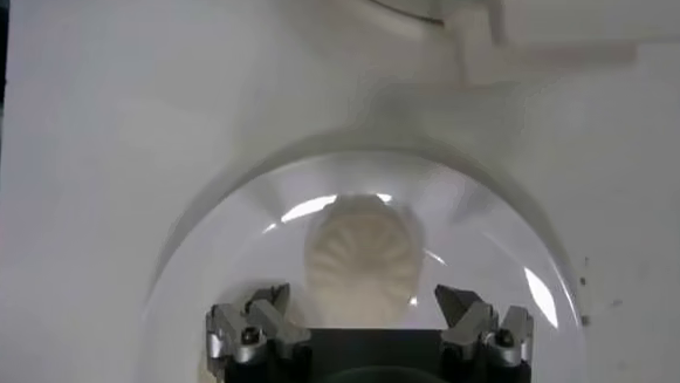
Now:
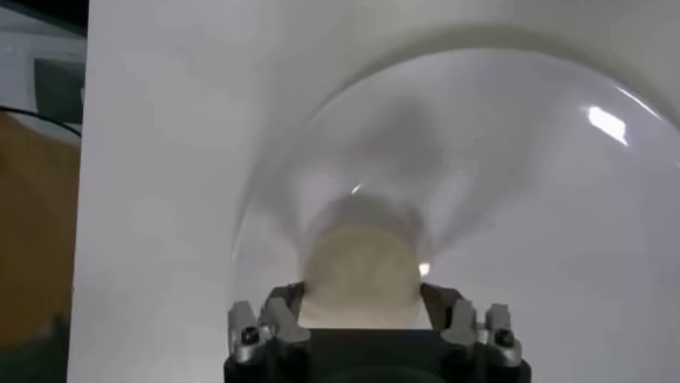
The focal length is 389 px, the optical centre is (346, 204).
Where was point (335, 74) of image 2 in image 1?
[229, 176]
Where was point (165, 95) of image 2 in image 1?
[74, 203]
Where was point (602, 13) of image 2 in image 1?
[454, 112]
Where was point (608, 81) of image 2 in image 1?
[457, 173]
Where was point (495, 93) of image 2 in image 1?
[365, 188]
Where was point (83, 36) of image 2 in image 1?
hidden
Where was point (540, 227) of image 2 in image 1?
[419, 301]
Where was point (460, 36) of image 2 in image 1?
[337, 137]
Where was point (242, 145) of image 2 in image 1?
[147, 244]
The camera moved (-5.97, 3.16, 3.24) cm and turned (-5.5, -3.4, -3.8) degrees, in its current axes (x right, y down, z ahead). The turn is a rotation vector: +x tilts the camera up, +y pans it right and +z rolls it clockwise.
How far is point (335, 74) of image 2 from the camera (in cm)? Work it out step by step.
In image 1: (229, 176)
Lens distortion: small
Without the rotation = (229, 176) rotated by (5.5, 3.4, 3.8) degrees = (256, 132)
Shift in x = 256 - 335 = -79 px
Pixels from centre = 256 - 346 = -90 px
Depth = (focal length * move right - pixels from centre * move ahead) / shift = (389 * (-5.97) - (-90) * 3.24) / (-79) = (-2322.33 - (-291.6)) / (-79) = -2030.73 / (-79) = 25.7 cm
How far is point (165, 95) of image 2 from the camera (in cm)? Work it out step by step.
In image 1: (74, 203)
Lens distortion: small
Without the rotation = (74, 203) rotated by (5.5, 3.4, 3.8) degrees = (107, 150)
Shift in x = 107 - 165 = -58 px
Pixels from centre = 107 - 346 = -239 px
Depth = (focal length * move right - pixels from centre * move ahead) / shift = (389 * (-5.97) - (-239) * 3.24) / (-58) = (-2322.33 - (-774.36)) / (-58) = -1547.97 / (-58) = 26.7 cm
